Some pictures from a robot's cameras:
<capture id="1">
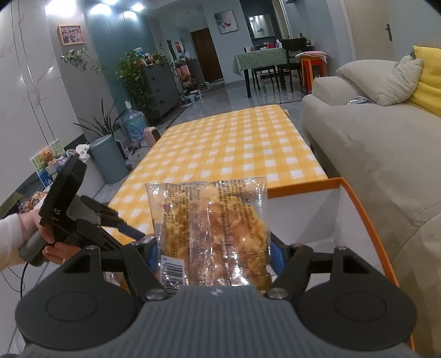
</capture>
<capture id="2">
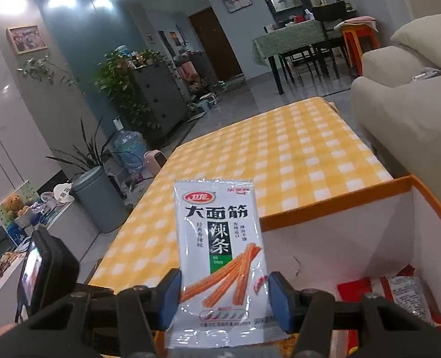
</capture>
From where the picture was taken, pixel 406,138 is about 0.63 meters away.
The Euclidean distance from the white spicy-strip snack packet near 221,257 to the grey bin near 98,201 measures 1.75 meters.
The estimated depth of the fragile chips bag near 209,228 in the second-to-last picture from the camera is 0.12 meters.
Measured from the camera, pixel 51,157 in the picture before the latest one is 1.30 meters away.
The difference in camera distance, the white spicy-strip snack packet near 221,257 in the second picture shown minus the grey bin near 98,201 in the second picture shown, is -1.56 meters.
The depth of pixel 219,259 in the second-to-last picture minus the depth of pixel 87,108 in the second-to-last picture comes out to -1.71 meters.
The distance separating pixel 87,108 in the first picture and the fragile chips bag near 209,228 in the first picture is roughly 2.38 meters.
